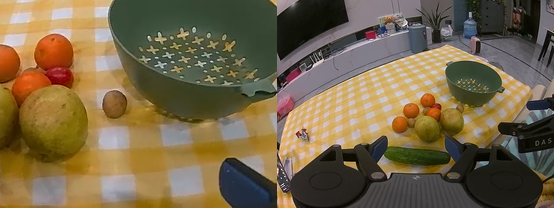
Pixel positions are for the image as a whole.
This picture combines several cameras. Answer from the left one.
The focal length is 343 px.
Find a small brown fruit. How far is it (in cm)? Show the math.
Location: (114, 102)
Edge pixels: (115, 89), (115, 118)
Span in pixels = 118 - 89 = 29 px
Physical span ≈ 3.0 cm
Depth = focal length * physical span / span in pixels = 343 * 3.0 / 29 = 35.5 cm
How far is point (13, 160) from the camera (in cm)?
31.7
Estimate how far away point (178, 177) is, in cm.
30.4
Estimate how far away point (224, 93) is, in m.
0.28
